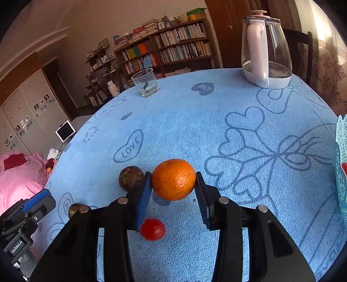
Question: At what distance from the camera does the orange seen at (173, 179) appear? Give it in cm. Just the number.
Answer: 10.0

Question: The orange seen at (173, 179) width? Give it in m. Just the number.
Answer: 0.037

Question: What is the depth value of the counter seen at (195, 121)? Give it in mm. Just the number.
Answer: 240

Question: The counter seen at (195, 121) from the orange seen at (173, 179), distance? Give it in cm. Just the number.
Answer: 15.9

